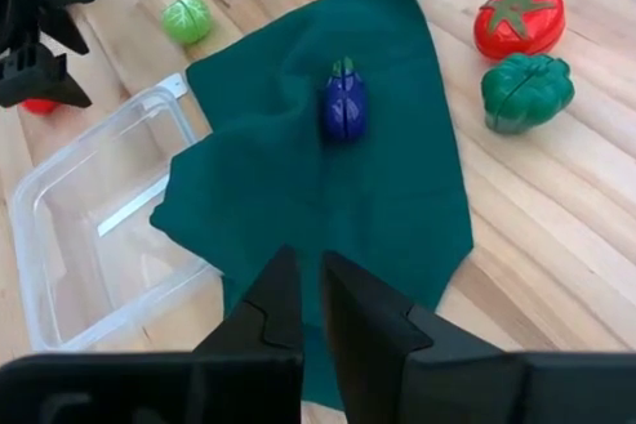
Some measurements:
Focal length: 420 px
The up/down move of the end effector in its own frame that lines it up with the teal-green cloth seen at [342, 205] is 6.0 centimeters down.
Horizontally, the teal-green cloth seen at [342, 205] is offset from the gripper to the right.
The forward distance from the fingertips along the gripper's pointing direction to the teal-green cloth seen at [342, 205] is 19.4 centimeters.
